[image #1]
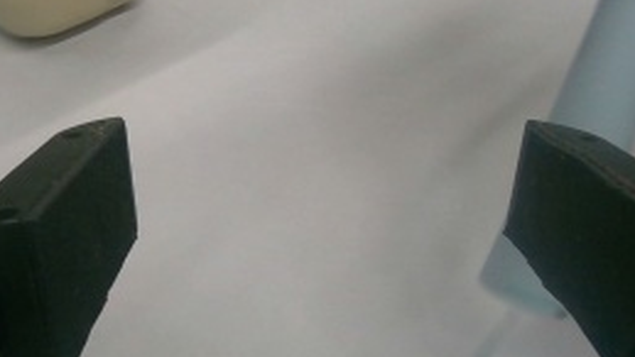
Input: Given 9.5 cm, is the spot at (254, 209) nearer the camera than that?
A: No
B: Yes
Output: A
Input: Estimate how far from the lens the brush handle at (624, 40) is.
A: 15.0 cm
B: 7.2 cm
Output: A
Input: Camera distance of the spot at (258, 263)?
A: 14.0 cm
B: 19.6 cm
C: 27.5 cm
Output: B
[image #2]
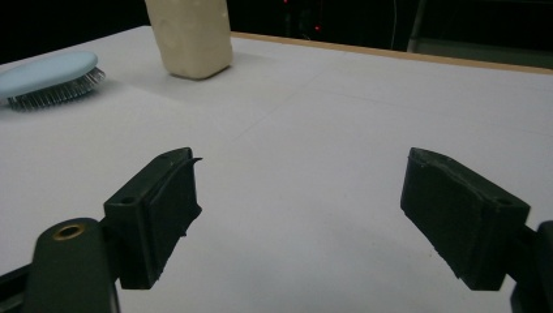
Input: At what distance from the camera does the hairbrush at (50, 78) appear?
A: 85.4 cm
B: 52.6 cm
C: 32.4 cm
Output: C
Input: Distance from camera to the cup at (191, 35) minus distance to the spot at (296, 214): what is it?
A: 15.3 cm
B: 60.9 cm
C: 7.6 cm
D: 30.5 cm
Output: A
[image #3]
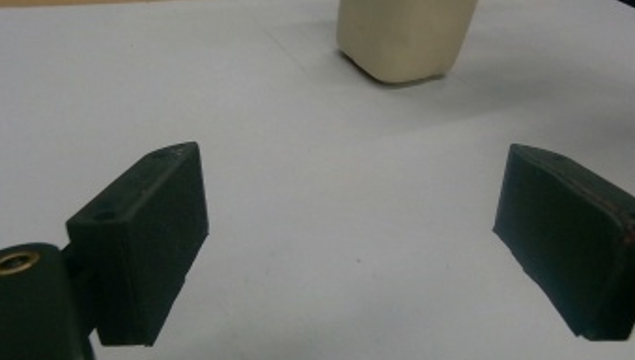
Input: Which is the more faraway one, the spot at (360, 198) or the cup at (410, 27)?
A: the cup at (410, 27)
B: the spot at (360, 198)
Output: A
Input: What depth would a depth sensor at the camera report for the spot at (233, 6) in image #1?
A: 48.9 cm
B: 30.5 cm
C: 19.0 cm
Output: B
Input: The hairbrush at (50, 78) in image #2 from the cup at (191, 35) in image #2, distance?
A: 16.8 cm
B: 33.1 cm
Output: A
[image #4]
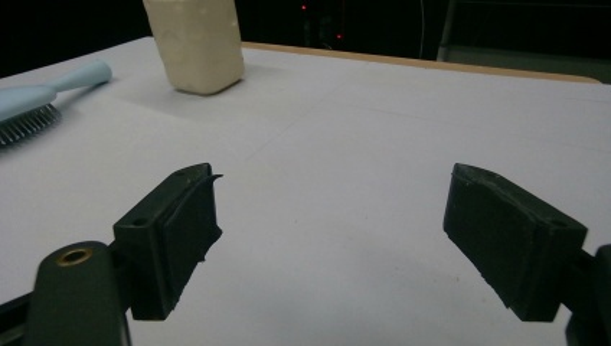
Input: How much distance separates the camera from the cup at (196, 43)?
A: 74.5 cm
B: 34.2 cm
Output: B
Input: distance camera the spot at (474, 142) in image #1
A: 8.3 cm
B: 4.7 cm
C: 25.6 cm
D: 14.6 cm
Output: C
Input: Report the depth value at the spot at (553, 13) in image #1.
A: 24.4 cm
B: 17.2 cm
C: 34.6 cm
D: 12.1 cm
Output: C
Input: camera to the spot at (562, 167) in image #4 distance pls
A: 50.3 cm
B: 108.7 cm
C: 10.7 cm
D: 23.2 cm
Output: D
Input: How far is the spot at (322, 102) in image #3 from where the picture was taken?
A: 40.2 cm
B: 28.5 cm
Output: B
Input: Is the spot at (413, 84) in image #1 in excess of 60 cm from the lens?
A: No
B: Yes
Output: A
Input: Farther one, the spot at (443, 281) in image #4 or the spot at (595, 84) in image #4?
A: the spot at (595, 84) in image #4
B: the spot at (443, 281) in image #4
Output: A
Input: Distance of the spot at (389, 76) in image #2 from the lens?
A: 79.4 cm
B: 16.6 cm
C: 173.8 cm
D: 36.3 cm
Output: D
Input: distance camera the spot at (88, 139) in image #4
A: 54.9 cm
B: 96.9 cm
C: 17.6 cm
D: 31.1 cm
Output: D
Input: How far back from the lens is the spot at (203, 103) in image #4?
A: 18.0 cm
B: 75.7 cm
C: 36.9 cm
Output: C
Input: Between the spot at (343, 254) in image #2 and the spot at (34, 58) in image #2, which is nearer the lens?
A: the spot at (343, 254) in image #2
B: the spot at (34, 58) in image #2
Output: A
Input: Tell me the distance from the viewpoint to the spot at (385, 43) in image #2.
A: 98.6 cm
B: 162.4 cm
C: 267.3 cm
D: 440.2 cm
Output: B
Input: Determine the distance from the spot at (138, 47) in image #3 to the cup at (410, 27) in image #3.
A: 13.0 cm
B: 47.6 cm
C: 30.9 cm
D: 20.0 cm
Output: D
